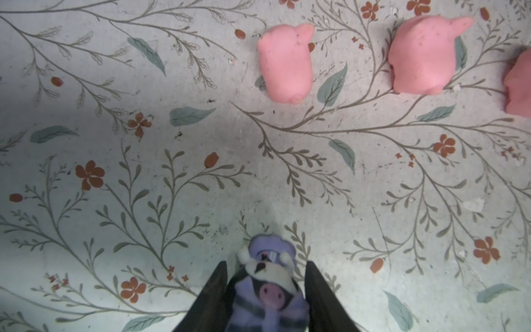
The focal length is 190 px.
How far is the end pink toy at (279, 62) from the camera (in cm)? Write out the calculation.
Real size ≈ 3.0 cm
Edge pixels: (259, 62), (311, 64)
Size in the image = √((311 - 259)² + (64 - 62)²) = 52 px
Distance from the camera = focal length × real size / size in the image = 190 × 3.0 / 52 = 11.0 cm
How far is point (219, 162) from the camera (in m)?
0.13
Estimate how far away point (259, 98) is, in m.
0.13
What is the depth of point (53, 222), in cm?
12.5
